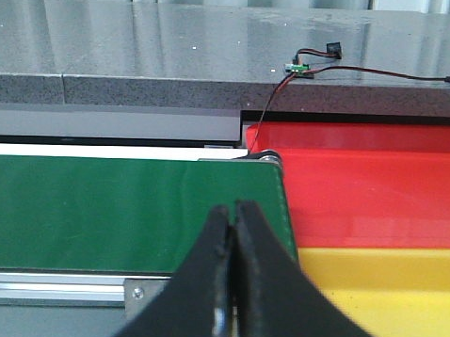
Shift the hand to face the yellow tray seen at [429, 294]: how much over and up or down in centimetres? Number only. Use signs: + is right and down.
Answer:
[15.3, 19.2]
Would you say the red tray seen at [392, 189] is left or right of the gripper?
Answer:
right
How deep is the yellow tray seen at [429, 294] relative to the fingertips, in the gripper's pointing direction in centimetres? Number only.
Answer:
19.9
